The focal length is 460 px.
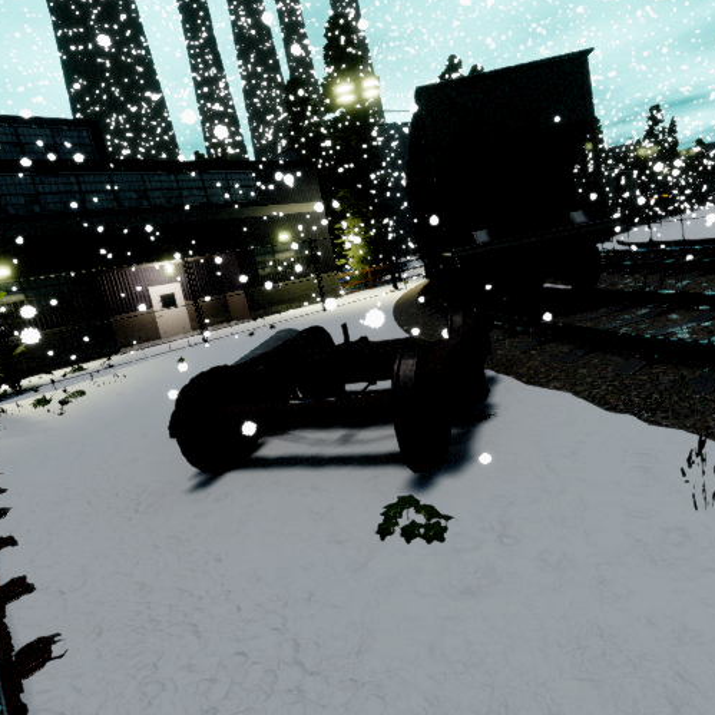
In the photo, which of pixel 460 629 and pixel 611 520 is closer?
pixel 460 629

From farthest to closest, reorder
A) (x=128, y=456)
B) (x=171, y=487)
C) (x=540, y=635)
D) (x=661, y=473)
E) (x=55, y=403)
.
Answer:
(x=55, y=403) → (x=128, y=456) → (x=171, y=487) → (x=661, y=473) → (x=540, y=635)

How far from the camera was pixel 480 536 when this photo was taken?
2702 millimetres

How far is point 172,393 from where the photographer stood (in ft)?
26.2

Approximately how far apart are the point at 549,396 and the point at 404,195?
130 ft

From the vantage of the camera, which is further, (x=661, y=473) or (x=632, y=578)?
(x=661, y=473)

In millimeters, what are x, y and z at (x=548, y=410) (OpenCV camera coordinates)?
(1791, 482, 4249)

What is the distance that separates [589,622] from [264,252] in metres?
23.3

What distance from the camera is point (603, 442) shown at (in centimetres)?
344

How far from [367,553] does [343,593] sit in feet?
1.07

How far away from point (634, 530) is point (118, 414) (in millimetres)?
7851

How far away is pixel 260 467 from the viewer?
4411 millimetres

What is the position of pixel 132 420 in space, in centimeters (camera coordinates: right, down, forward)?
(-348, 95, 741)

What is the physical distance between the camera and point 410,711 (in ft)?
5.94

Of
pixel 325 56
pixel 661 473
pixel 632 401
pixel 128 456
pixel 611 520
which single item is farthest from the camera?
pixel 325 56

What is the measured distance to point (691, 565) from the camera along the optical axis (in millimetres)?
2134

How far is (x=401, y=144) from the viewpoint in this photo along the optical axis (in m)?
40.4

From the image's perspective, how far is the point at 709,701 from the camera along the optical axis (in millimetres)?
1577

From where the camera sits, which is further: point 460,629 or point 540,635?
point 460,629

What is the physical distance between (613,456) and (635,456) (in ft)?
0.44

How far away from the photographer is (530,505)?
287 centimetres

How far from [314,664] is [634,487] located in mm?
2091

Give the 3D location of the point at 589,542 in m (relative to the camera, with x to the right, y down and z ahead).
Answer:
(1.23, 0.97, 2.44)
